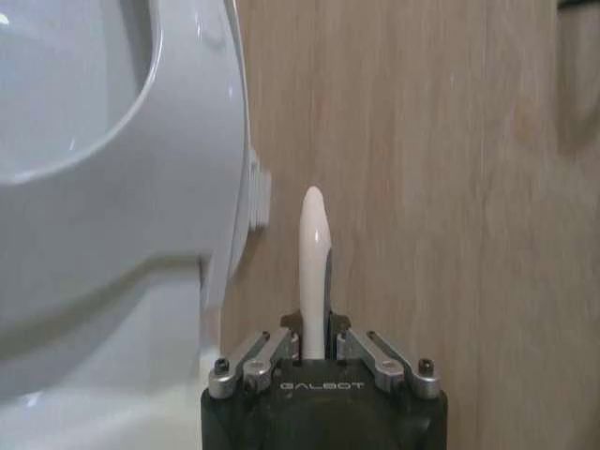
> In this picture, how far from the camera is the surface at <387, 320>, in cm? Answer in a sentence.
The distance between the lens and the surface at <387, 320> is 52.7 centimetres.
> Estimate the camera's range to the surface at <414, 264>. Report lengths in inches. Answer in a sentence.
The surface at <414, 264> lies at roughly 19.8 inches from the camera.
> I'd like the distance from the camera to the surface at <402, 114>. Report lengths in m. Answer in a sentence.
From the lens, the surface at <402, 114> is about 0.519 metres away.
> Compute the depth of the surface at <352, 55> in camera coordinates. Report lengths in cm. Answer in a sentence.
The surface at <352, 55> appears at a camera distance of 57.9 centimetres.
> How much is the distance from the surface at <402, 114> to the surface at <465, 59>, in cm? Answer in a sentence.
From the surface at <402, 114> to the surface at <465, 59> it is 10.8 centimetres.
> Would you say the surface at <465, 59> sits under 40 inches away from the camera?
Yes
